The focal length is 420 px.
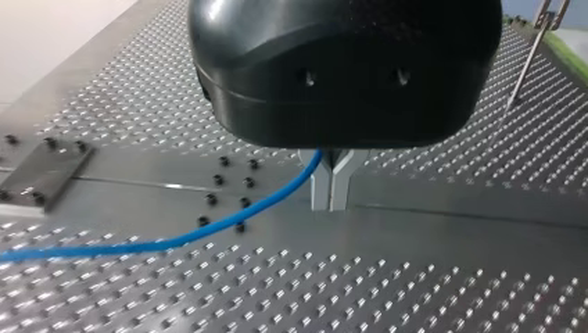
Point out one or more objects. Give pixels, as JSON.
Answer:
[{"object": "blue cable", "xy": [208, 232]}]

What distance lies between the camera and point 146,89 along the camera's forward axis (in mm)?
536

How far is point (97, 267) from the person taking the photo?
1.020ft

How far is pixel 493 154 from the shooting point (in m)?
0.489

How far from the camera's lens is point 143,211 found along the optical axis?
1.187 ft

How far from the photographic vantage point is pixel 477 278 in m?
0.338

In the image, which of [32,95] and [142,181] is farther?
[32,95]

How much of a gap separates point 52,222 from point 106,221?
0.041m

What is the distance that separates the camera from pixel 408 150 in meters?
0.479

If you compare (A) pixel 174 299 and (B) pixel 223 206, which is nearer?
(A) pixel 174 299

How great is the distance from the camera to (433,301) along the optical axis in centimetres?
31.5

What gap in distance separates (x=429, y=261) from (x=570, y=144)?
0.311 metres

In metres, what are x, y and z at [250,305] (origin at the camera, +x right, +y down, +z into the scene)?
(-0.034, 0.089, 0.297)

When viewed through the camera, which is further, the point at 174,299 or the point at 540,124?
the point at 540,124

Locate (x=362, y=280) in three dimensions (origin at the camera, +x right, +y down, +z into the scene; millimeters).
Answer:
(49, 78, 324)

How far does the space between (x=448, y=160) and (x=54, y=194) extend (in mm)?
393

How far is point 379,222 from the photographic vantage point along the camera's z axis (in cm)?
37.8
